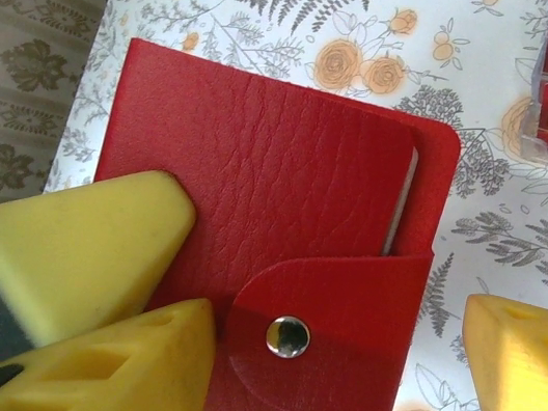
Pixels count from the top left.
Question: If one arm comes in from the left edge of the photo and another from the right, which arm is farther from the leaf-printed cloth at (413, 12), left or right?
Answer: left

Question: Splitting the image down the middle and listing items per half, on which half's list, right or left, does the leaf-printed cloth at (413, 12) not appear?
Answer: left

